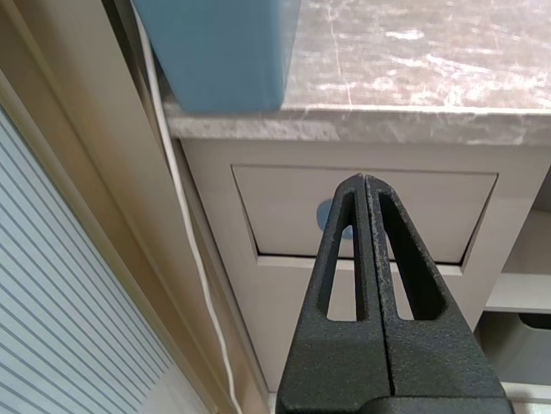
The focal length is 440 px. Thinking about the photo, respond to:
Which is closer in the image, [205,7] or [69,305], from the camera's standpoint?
[205,7]

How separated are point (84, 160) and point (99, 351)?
0.890 feet

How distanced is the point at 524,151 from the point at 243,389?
804 millimetres

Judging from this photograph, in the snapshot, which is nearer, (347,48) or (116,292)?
(347,48)

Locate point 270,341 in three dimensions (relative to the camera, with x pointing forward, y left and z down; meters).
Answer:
(0.921, 0.009, 0.278)

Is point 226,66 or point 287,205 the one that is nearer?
point 226,66

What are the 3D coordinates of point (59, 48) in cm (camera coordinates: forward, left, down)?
(40.3, 18.6, -13.8)

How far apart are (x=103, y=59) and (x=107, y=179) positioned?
16.5cm

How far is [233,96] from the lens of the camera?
0.40m

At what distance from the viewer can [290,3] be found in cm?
39.4

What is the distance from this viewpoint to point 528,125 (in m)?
0.35

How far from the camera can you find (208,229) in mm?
668

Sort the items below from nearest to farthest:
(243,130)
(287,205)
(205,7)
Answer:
1. (205,7)
2. (243,130)
3. (287,205)

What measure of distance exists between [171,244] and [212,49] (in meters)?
0.33

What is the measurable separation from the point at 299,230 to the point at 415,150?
0.22 metres

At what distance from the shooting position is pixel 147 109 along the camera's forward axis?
0.45 meters

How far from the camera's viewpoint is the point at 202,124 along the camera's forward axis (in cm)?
44.3

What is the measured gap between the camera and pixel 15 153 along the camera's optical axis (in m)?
0.45

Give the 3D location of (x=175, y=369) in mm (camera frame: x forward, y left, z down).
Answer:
(826, 180, 296)

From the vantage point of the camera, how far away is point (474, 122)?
0.36 metres

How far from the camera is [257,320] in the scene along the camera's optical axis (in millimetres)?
855

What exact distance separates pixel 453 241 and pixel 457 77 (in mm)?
278

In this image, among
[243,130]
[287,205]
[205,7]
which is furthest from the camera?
[287,205]
